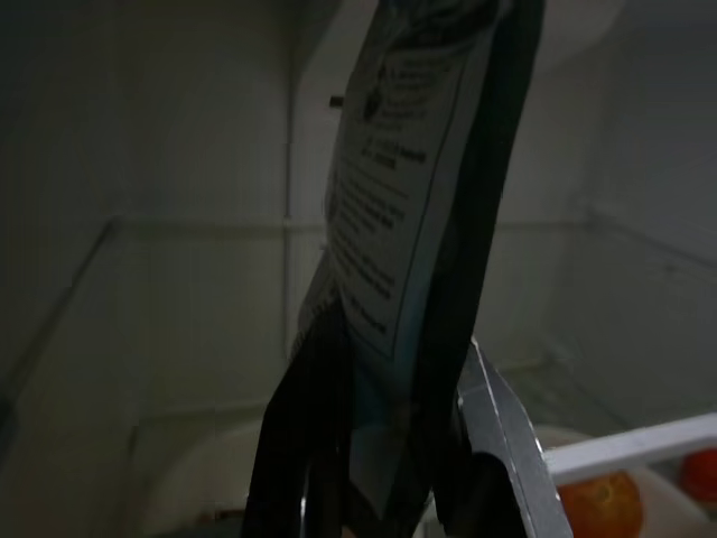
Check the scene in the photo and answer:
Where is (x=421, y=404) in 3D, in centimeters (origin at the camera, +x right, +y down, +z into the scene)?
(0.9, 2.0, 6.8)

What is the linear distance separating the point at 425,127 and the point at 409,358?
1.33 inches

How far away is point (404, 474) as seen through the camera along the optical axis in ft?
0.245

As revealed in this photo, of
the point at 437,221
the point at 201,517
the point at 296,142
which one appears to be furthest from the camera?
the point at 296,142

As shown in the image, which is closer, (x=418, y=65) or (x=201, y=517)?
(x=418, y=65)

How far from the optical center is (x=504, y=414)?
69mm

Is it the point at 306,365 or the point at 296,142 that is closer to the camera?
the point at 306,365

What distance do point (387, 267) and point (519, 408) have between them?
0.100 ft

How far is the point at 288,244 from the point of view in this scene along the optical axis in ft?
1.248

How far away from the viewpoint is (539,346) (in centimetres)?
49.8

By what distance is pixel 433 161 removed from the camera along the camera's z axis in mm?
61

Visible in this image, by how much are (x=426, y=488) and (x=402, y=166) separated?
0.168 feet

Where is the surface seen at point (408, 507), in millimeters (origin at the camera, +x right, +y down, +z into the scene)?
(8, 40, 75)

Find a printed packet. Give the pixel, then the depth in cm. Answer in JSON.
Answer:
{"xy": [392, 225], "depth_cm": 6.8}

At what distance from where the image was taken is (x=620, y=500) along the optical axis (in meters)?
0.278

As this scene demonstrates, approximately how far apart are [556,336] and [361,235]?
47.1cm

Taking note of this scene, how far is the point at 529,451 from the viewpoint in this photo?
65mm

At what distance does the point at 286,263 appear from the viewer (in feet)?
1.264
